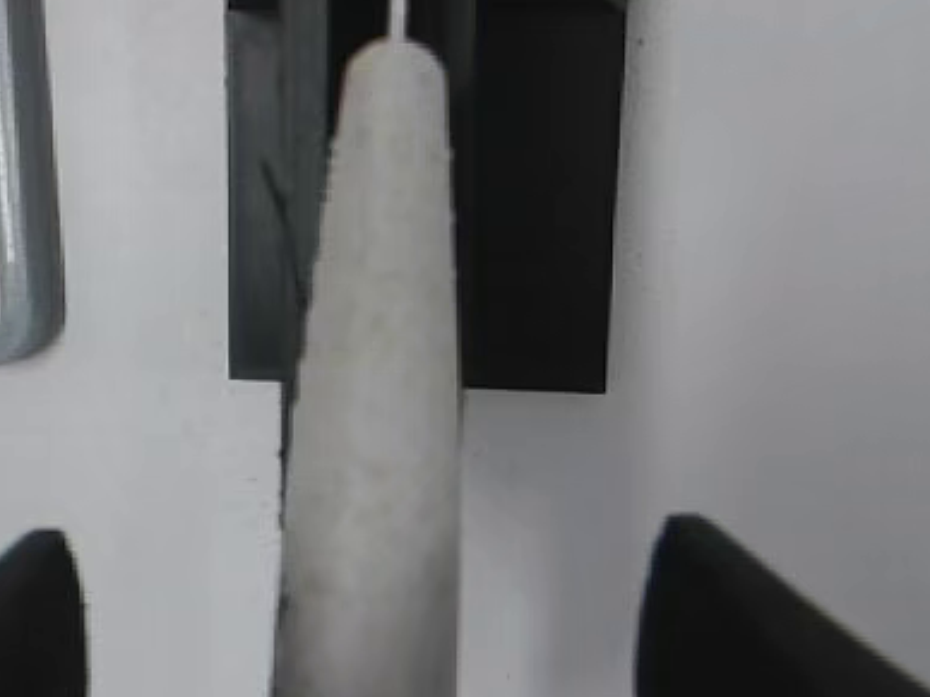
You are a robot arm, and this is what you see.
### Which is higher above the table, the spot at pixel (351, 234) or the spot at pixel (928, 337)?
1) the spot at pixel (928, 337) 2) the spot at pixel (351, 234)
2) the spot at pixel (351, 234)

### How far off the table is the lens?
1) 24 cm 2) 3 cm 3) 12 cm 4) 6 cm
1) 24 cm

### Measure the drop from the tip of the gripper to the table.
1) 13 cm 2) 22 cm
1) 13 cm

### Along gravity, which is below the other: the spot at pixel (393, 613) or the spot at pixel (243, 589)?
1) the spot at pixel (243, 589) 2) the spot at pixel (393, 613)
1) the spot at pixel (243, 589)

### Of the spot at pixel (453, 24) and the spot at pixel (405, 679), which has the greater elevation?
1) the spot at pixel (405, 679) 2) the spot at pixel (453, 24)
1) the spot at pixel (405, 679)

